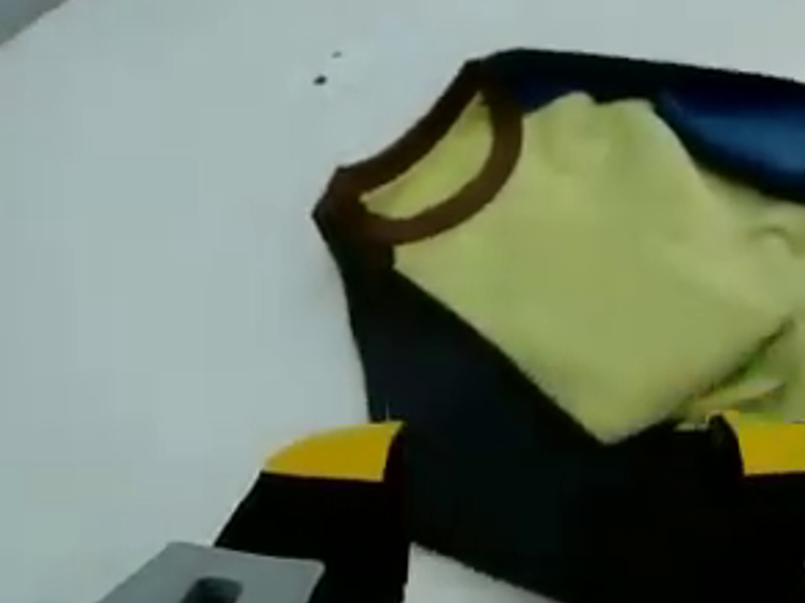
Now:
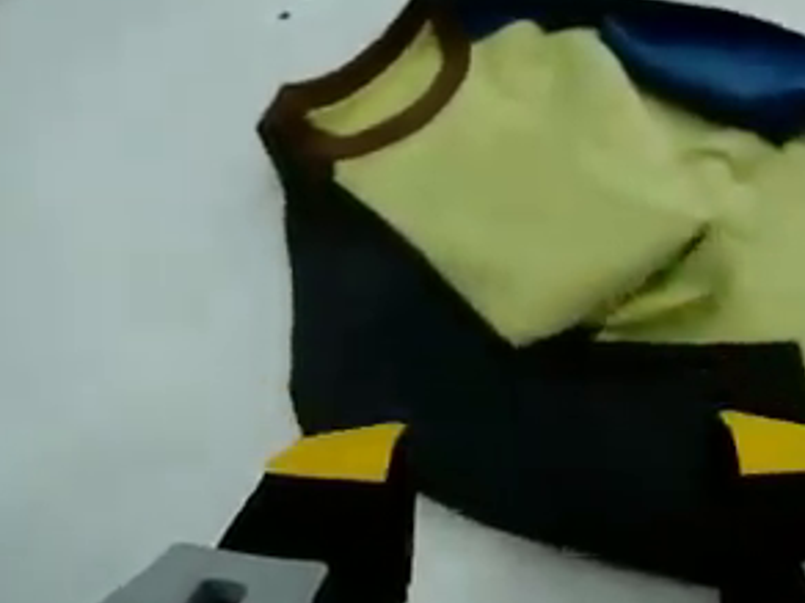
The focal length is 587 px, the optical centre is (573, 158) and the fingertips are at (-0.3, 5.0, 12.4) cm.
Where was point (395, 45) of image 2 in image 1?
[444, 119]
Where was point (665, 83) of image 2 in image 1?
[723, 158]
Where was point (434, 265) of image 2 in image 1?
[515, 363]
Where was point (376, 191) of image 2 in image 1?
[443, 282]
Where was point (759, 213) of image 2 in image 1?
out of view
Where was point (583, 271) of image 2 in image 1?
[666, 367]
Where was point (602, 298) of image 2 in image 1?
[687, 394]
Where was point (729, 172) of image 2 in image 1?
[788, 247]
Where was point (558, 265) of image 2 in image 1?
[641, 362]
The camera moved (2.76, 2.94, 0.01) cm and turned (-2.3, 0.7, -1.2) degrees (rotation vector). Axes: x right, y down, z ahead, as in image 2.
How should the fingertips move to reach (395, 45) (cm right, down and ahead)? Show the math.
Match in image 1: (444, 119)
Lens distortion: too large to triangulate
Depth by eye ~ 34.0 cm
Right of the camera ~ -10.8 cm
Down from the camera ~ -6.9 cm
From the fingertips = (right, down, depth) - fingertips = (-10.8, -6.9, 34.0) - (-0.3, 5.0, 12.4) = (-10.5, -11.9, 21.6) cm
Between the fingers? no
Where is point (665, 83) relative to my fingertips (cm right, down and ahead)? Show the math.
Match in image 1: (723, 158)
Lens distortion: small
Without the rotation = (723, 158) rotated by (2.3, -0.7, 1.2) degrees = (716, 138)
Disparity in y = 138 - 83 = 55 px
Pixels from centre = 138 - 158 = -20 px
Depth = (focal length * move down - pixels from centre * move ahead) / disparity = (587 * 2.94 - (-20) * 0.01) / 55 = (1725.78 - (-0.2)) / 55 = 1725.98 / 55 = 31.4 cm
Right of the camera = (x - centre x) * depth / focal length = (665 - 573) * 31.4 / 587 = 4.9 cm
Down from the camera = (y - centre y) * depth / focal length = (83 - 158) * 31.4 / 587 = -4.0 cm
From the fingertips = (right, down, depth) - fingertips = (4.9, -4.0, 31.4) - (-0.3, 5.0, 12.4) = (5.2, -9.0, 19.0) cm
Between the fingers? no
